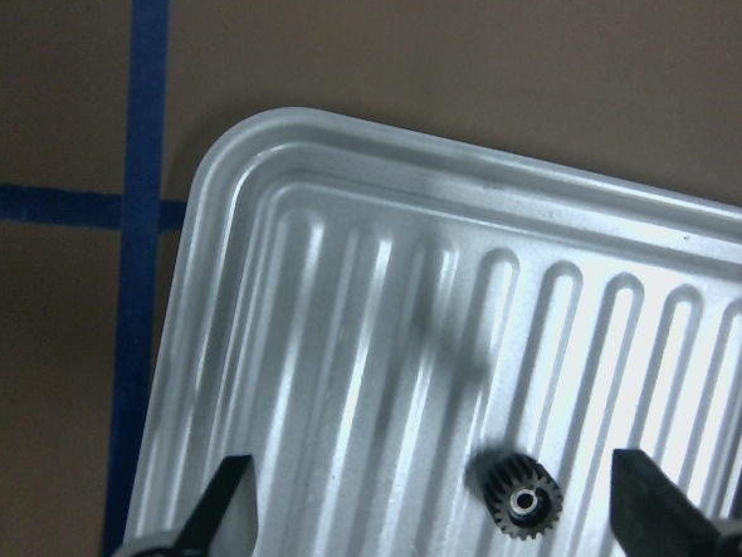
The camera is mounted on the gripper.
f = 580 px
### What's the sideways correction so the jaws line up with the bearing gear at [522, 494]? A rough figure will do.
Best guess: 0.03 m right.

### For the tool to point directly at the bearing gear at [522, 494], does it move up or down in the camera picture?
I'd say down.

